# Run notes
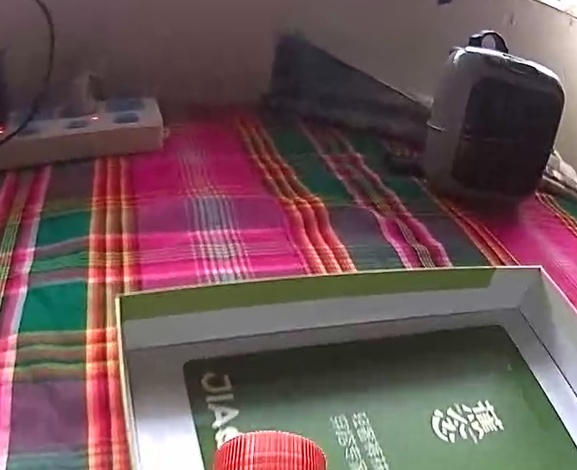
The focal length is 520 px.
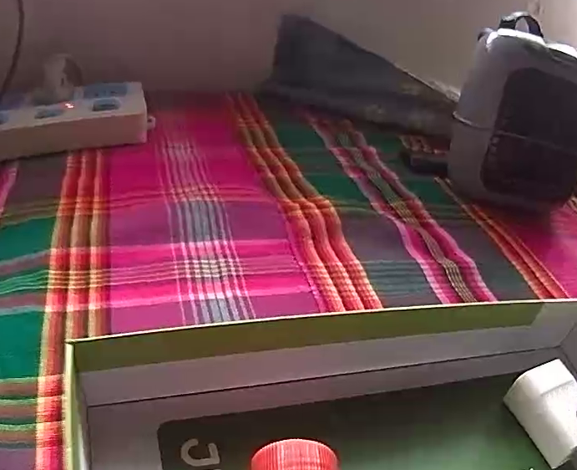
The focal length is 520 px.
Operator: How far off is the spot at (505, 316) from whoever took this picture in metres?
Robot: About 0.215 meters.
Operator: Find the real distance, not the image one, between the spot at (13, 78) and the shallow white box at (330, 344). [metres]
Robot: About 0.373 meters.
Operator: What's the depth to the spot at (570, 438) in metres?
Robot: About 0.173 meters.
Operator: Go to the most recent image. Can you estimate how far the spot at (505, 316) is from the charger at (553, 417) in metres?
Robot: About 0.050 meters.
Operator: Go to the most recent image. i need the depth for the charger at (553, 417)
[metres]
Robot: About 0.182 meters.
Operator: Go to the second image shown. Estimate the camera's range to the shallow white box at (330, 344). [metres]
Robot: About 0.191 meters.
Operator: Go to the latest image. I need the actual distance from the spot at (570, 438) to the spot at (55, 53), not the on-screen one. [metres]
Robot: About 0.457 meters.
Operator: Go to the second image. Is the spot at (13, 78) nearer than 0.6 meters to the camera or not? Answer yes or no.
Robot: Yes.
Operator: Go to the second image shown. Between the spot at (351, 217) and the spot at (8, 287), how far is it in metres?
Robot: About 0.196 meters.
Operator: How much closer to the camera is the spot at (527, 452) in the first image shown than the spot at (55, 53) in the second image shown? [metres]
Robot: 0.186 meters.
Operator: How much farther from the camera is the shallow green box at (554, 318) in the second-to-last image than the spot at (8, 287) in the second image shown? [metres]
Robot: 0.053 meters.
